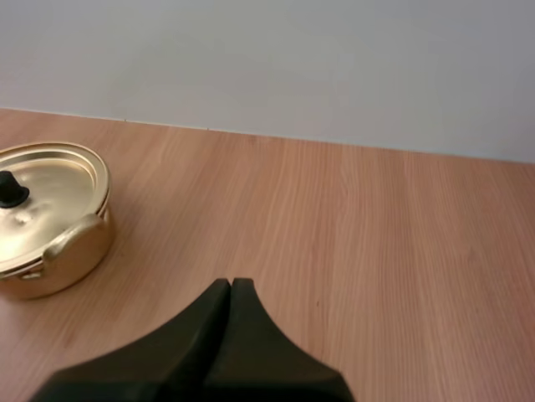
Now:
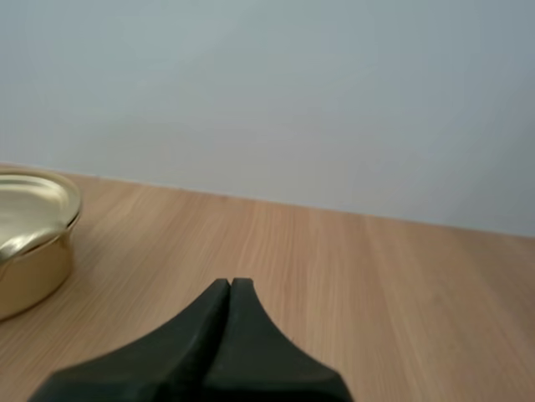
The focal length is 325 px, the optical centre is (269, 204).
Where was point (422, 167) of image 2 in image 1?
[476, 98]
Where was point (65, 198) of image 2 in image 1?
[94, 171]
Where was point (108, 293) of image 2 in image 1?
[149, 257]
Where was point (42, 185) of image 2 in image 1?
[70, 155]
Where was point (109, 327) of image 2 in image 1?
[154, 293]
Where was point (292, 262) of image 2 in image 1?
[321, 216]
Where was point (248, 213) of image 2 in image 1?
[277, 156]
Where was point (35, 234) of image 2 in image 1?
[74, 231]
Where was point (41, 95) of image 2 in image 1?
[49, 39]
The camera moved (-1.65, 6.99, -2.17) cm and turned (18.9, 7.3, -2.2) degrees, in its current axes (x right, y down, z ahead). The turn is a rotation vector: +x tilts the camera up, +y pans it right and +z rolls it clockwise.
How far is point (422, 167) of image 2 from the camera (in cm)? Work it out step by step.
In image 1: (476, 98)
Lens distortion: small
With the camera's turn undone = (476, 98) rotated by (-18.9, -7.3, 2.2) degrees = (416, 218)
Disparity in y = 218 - 167 = 51 px
Pixels from centre = 218 - 204 = 14 px
Depth = (focal length × move down - pixels from centre × move ahead) / disparity = (325 × 6.99 - 14 × (-2.17)) / 51 = (2271.75 - (-30.38)) / 51 = 2302.13 / 51 = 45.1 cm
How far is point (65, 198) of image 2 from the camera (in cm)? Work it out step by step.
In image 1: (94, 171)
Lens distortion: small
With the camera's turn undone = (94, 171) rotated by (-18.9, -7.3, 2.2) degrees = (32, 273)
Disparity in y = 273 - 198 = 75 px
Pixels from centre = 273 - 204 = 69 px
Depth = (focal length × move down - pixels from centre × move ahead) / disparity = (325 × 6.99 - 69 × (-2.17)) / 75 = (2271.75 - (-149.73)) / 75 = 2421.48 / 75 = 32.3 cm
